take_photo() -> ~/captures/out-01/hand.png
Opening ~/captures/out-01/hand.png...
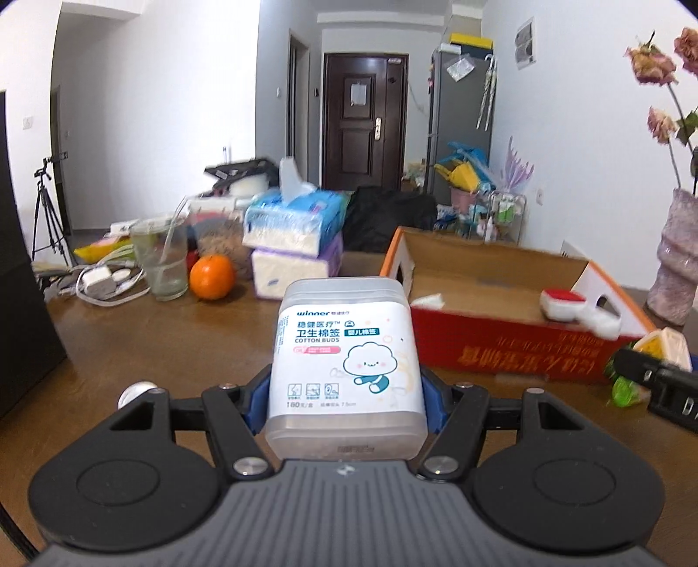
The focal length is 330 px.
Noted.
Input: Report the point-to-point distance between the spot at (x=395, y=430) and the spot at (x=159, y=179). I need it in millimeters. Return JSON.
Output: {"estimate_mm": 3236}
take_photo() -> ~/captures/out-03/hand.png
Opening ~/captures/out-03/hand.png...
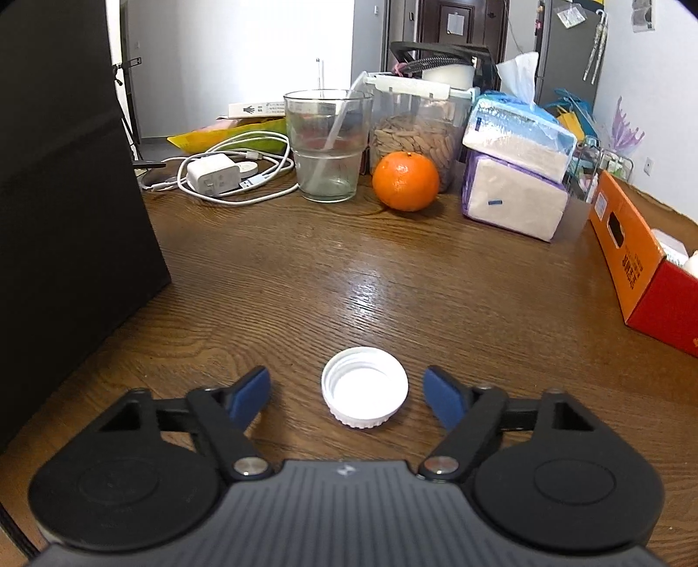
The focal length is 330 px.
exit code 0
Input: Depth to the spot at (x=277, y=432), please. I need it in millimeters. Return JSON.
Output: {"estimate_mm": 143}
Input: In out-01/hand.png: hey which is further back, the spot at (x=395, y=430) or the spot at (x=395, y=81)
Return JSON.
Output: {"estimate": "spot at (x=395, y=81)"}
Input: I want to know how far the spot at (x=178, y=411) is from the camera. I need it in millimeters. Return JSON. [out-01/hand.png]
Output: {"estimate_mm": 87}
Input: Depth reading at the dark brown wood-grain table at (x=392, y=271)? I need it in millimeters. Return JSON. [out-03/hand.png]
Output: {"estimate_mm": 237}
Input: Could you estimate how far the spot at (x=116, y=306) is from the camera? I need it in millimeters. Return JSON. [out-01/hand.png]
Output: {"estimate_mm": 386}
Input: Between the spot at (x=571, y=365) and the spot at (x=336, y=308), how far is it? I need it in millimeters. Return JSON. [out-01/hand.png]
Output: {"estimate_mm": 273}
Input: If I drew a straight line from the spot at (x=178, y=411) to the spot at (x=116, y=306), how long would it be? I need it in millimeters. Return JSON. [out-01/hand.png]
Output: {"estimate_mm": 410}
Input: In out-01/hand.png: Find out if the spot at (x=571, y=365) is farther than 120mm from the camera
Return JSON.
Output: {"estimate": true}
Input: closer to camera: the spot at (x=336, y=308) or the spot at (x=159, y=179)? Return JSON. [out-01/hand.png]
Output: {"estimate": "spot at (x=336, y=308)"}
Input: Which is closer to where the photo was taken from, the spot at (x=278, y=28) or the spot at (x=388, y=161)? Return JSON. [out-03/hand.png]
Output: {"estimate": "spot at (x=388, y=161)"}
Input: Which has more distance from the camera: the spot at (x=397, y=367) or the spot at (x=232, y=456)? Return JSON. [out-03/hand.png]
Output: {"estimate": "spot at (x=397, y=367)"}
